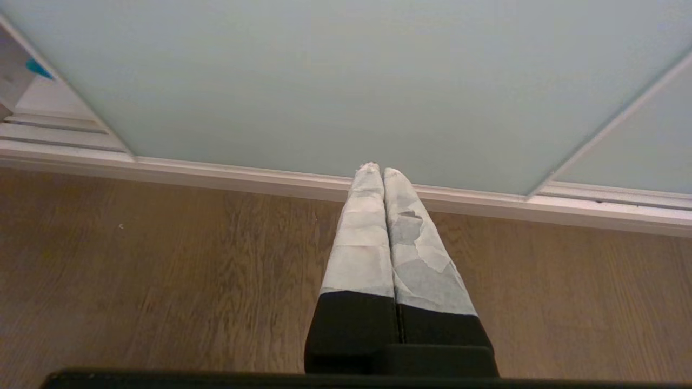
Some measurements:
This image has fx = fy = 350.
Query: Checking: how far is pixel (x=268, y=292) from my camera right now?
Result: 678 millimeters
Query: Between pixel (x=119, y=239) and pixel (x=124, y=188), how far is it?
Result: 119 millimeters
Query: depth from camera for pixel (x=80, y=146)
Result: 722 millimeters
Query: Quick one: depth of pixel (x=427, y=91)?
Result: 469 millimeters
Query: i need the depth for pixel (x=552, y=240)
Result: 754 millimeters
Query: Identify whichever of pixel (x=119, y=239) and pixel (x=552, y=160) lies farther from the camera.
Result: pixel (x=119, y=239)
